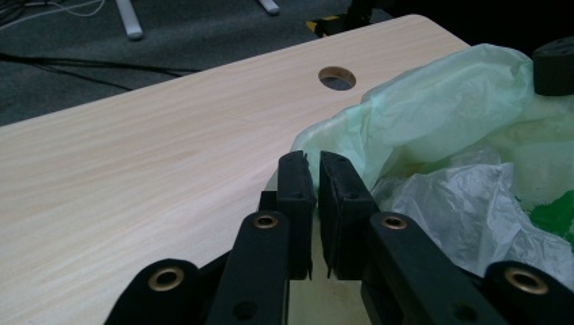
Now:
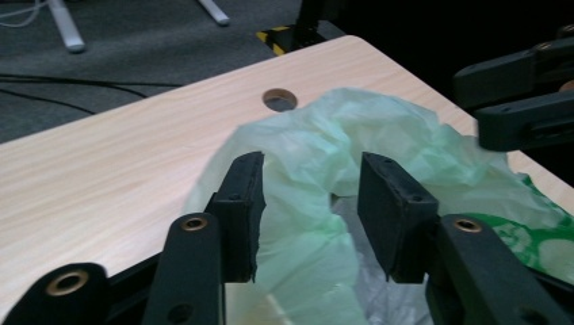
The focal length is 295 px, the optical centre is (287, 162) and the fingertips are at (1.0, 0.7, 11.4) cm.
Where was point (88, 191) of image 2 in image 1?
[143, 157]
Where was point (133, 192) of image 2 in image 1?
[185, 161]
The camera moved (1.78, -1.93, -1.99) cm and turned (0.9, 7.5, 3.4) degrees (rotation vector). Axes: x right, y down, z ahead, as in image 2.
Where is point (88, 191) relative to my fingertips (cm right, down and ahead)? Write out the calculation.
Same point in image 1: (143, 157)
Lens distortion: small
Without the rotation = (143, 157) rotated by (-0.9, -7.5, -3.4) degrees = (92, 172)
Parallax in y = 172 − 191 = -19 px
Pixels from centre = 172 − 162 = 10 px
Depth = (focal length × move down − pixels from centre × move ahead) / parallax = (295 × (-1.93) − 10 × (-1.99)) / (-19) = (-569.35 − (-19.9)) / (-19) = -549.45 / (-19) = 28.9 cm
Right of the camera ≈ -19.7 cm
Down from the camera ≈ 2.9 cm
From the fingertips = (right, down, depth) − fingertips = (-19.7, 2.9, 28.9) − (1.0, 0.7, 11.4) = (-20.7, 2.2, 17.5) cm
Would the fingertips close on that exact spot? no
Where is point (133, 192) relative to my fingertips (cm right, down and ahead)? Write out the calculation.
Same point in image 1: (185, 161)
Lens distortion: small
Without the rotation = (185, 161) rotated by (-0.9, -7.5, -3.4) degrees = (140, 173)
Parallax in y = 173 − 192 = -19 px
Pixels from centre = 173 − 162 = 11 px
Depth = (focal length × move down − pixels from centre × move ahead) / parallax = (295 × (-1.93) − 11 × (-1.99)) / (-19) = (-569.35 − (-21.89)) / (-19) = -547.46 / (-19) = 28.8 cm
Right of the camera = (x − centre x) × depth / focal length = (133 − 287) × 28.8 / 295 = -15.0 cm
Down from the camera = (y − centre y) × depth / focal length = (192 − 162) × 28.8 / 295 = 2.9 cm
From the fingertips = (right, down, depth) − fingertips = (-15.0, 2.9, 28.8) − (1.0, 0.7, 11.4) = (-16.0, 2.2, 17.4) cm
Would the fingertips close on that exact spot? no
